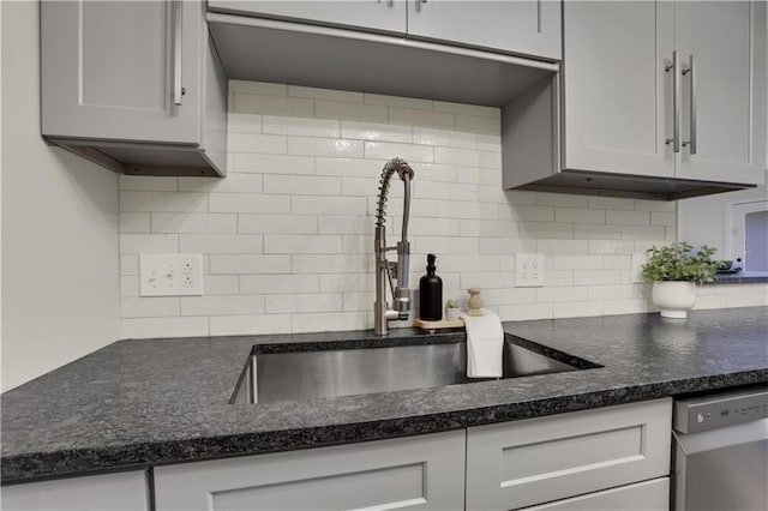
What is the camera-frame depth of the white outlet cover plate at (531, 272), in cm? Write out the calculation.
Edge pixels: (529, 253), (529, 287)
Real span parallel to the image plane ≈ 13.1 cm
Span in the image = 287 - 253 = 34 px
Focal length ≈ 350 px
Depth = focal length × real span / span in the image = 350 × 13.1 / 34 = 134.9 cm
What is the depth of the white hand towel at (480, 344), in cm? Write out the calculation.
Edge pixels: (484, 310), (490, 378)
Real span parallel to the image plane ≈ 21.4 cm
Span in the image = √((490 - 484)² + (378 - 310)²) = 68 px
Depth = focal length × real span / span in the image = 350 × 21.4 / 68 = 110.1 cm
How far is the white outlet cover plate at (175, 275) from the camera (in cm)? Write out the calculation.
Edge pixels: (139, 275), (203, 275)
Real span parallel to the image plane ≈ 19.3 cm
Span in the image = 203 - 139 = 64 px
Depth = focal length × real span / span in the image = 350 × 19.3 / 64 = 105.5 cm
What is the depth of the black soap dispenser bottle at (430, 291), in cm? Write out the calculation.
Edge pixels: (431, 253), (430, 321)
Real span parallel to the image plane ≈ 22.9 cm
Span in the image = √((431 - 430)² + (321 - 253)²) = 68 px
Depth = focal length × real span / span in the image = 350 × 22.9 / 68 = 117.9 cm
